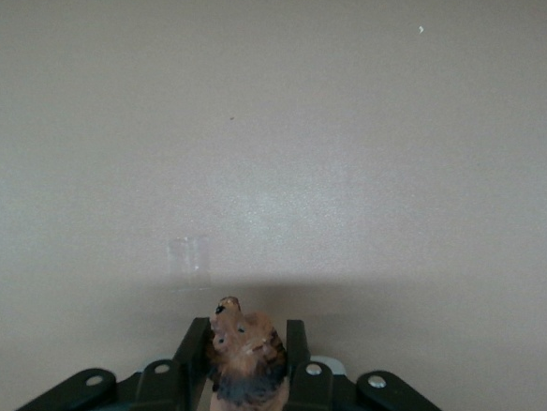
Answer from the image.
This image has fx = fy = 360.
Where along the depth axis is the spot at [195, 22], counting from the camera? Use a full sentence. The spot at [195, 22] lies at roughly 219 mm from the camera.
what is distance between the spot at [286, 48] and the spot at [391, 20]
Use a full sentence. Taking depth into account, the spot at [286, 48] and the spot at [391, 20] are 66 mm apart.
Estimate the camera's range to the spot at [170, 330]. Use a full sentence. The depth of the spot at [170, 330] is 199 mm.
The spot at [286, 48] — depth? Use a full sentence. From the lens, the spot at [286, 48] is about 216 mm away.
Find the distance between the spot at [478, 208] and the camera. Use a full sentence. Relative to the camera, the spot at [478, 208] sits at a depth of 203 mm.
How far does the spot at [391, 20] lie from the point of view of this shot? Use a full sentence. In this image, the depth of the spot at [391, 20] is roughly 216 mm.
